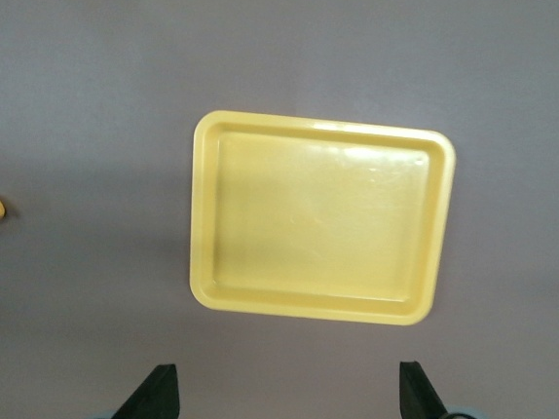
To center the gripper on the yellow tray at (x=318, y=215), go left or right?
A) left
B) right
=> B
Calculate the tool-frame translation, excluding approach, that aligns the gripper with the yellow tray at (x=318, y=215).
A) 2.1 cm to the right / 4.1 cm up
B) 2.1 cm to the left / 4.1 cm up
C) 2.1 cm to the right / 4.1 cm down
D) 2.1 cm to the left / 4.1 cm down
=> A
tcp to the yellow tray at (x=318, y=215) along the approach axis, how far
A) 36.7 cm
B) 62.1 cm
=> A
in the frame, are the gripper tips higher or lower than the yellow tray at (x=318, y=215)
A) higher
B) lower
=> B
